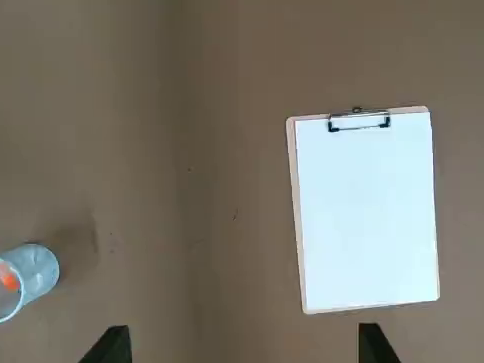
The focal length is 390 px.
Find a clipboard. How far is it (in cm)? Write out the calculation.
Position in the image: (362, 178)
Edge pixels: (356, 107), (374, 306)
Span in the image = √((374 − 356)² + (306 − 107)²) = 200 px
Physical span ≈ 31.4 cm
Depth = focal length × physical span ÷ span in the image = 390 × 31.4 ÷ 200 = 61.2 cm
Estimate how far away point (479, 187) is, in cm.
60.7
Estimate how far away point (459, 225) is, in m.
0.609
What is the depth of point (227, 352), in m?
0.610
